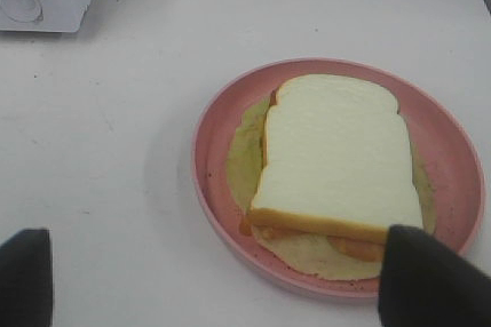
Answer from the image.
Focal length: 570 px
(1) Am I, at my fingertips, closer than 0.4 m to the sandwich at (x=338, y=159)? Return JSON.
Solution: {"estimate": true}
